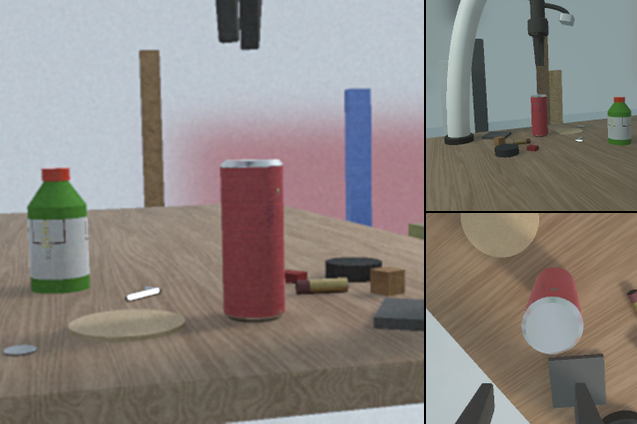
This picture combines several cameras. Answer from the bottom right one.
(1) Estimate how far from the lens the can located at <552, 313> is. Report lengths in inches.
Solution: 8.9
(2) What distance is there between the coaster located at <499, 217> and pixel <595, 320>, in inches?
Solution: 7.2
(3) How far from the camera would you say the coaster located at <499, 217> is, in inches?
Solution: 12.8
